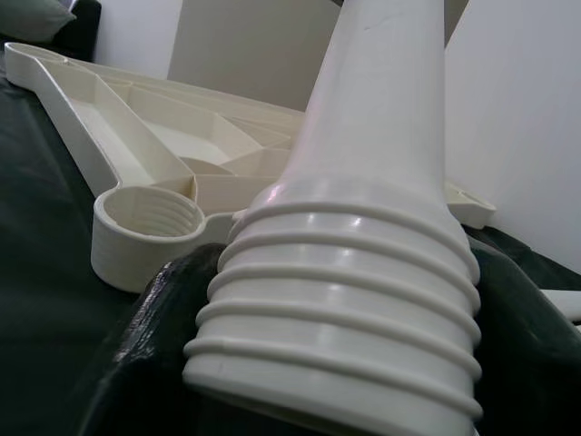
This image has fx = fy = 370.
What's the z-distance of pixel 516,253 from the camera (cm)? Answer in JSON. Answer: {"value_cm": 46.0}
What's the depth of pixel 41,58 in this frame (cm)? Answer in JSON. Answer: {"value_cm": 38.6}
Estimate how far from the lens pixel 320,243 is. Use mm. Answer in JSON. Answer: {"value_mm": 58}
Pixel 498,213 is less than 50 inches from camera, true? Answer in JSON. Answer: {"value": true}
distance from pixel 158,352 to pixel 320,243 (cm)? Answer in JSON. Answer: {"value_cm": 3.1}
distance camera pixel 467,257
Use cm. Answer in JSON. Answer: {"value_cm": 6.3}
